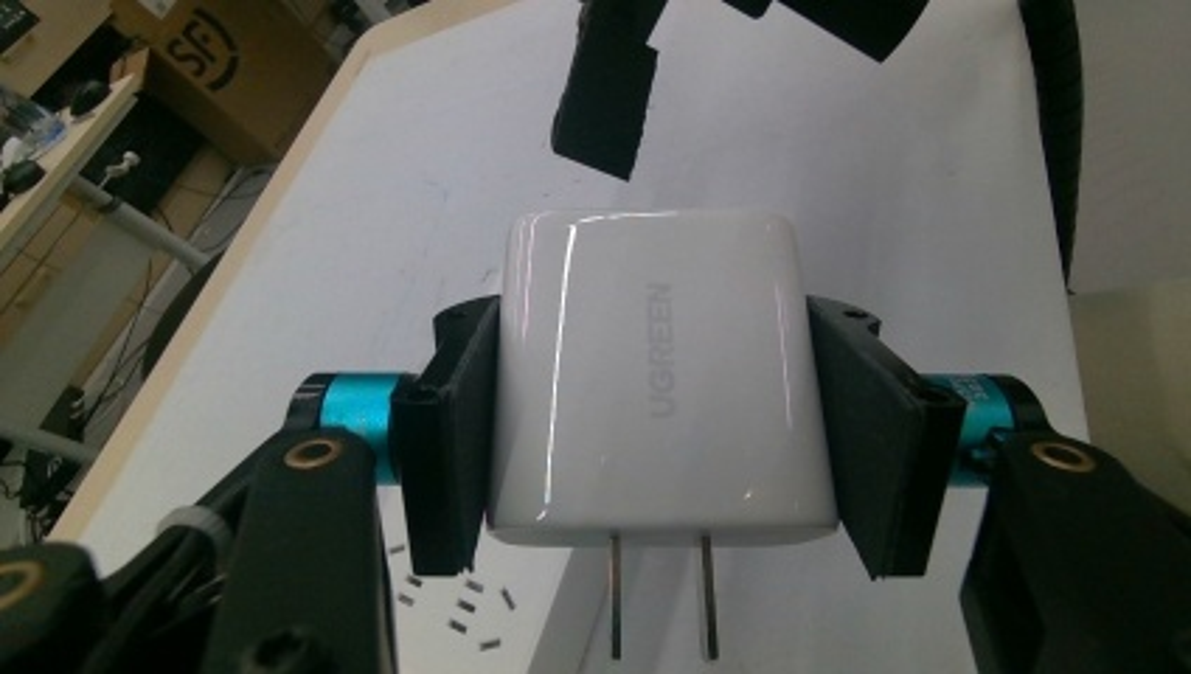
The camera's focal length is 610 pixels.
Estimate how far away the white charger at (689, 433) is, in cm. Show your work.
Actual size ≈ 4.1 cm
Edge pixels: (498, 433), (824, 433)
Size in the image = 824 − 498 = 326 px
Depth = focal length × actual size / size in the image = 610 × 4.1 / 326 = 7.7 cm
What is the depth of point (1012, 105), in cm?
23.7
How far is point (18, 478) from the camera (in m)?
1.952
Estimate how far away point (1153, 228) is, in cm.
84.7
